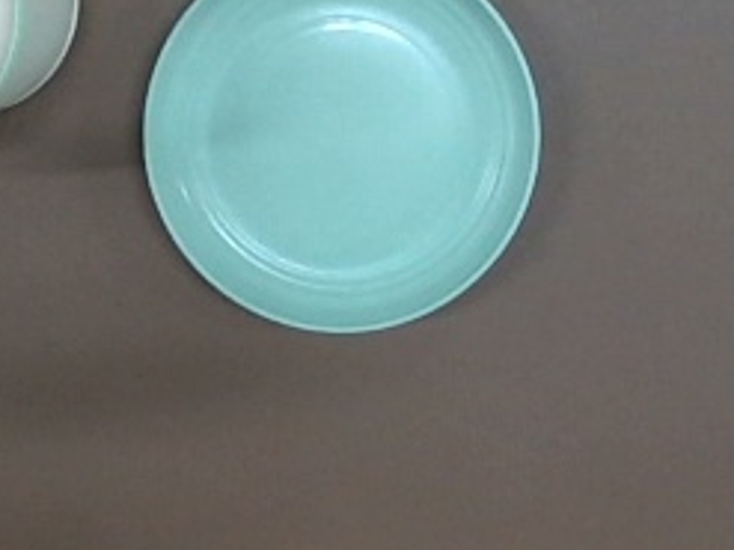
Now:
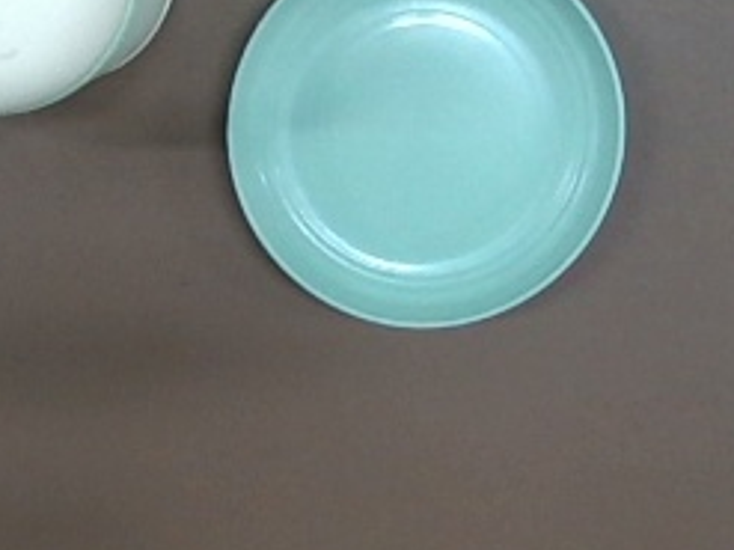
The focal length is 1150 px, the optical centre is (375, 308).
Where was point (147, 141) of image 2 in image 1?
[68, 166]
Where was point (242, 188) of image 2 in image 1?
[164, 206]
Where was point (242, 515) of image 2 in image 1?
[195, 531]
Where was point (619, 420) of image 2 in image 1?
[563, 410]
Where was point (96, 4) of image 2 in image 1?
out of view
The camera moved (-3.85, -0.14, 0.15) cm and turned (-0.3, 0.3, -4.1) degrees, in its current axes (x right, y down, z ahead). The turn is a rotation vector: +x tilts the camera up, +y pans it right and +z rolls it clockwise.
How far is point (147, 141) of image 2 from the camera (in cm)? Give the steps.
Match in image 1: (68, 166)
Lens distortion: small
Without the rotation = (68, 166) rotated by (0.3, -0.3, 4.1) degrees = (73, 138)
Disparity in x = 73 - 147 = -74 px
Pixels from centre = 73 - 375 = -302 px
Depth = (focal length × move right - pixels from centre × move ahead) / disparity = (1150 × (-3.85) - (-302) × 0.15) / (-74) = (-4427.5 - (-45.3)) / (-74) = -4382.2 / (-74) = 59.2 cm
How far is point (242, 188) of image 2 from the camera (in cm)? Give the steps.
Match in image 1: (164, 206)
Lens distortion: small
Without the rotation = (164, 206) rotated by (0.3, -0.3, 4.1) degrees = (166, 185)
Disparity in x = 166 - 242 = -76 px
Pixels from centre = 166 - 375 = -209 px
Depth = (focal length × move right - pixels from centre × move ahead) / disparity = (1150 × (-3.85) - (-209) × 0.15) / (-76) = (-4427.5 - (-31.35)) / (-76) = -4396.15 / (-76) = 57.8 cm
